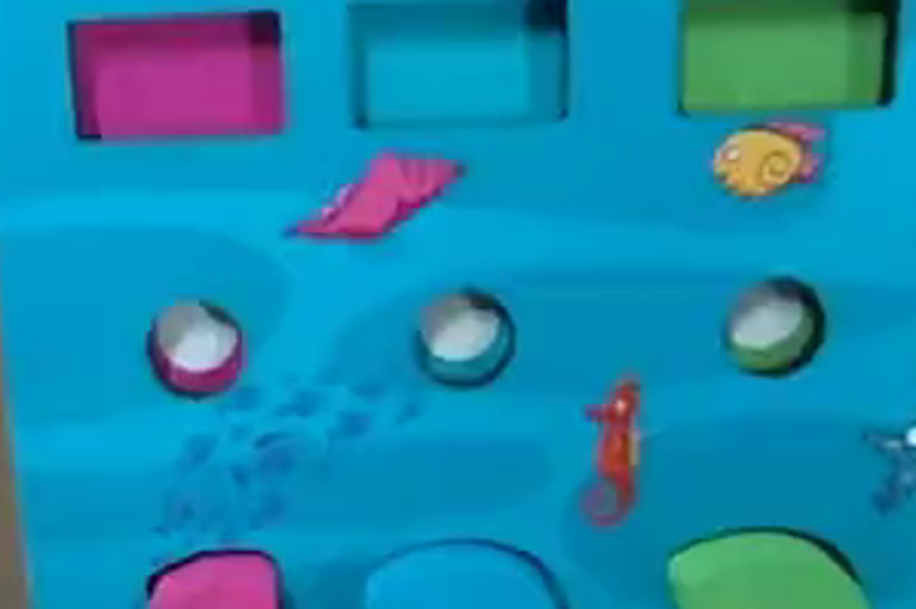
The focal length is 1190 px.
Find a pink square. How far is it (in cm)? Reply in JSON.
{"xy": [151, 78], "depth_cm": 14.4}
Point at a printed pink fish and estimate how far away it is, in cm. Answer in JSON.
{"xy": [396, 185], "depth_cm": 14.4}
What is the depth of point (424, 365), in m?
0.150
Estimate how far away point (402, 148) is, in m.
0.143
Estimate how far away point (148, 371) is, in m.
0.150
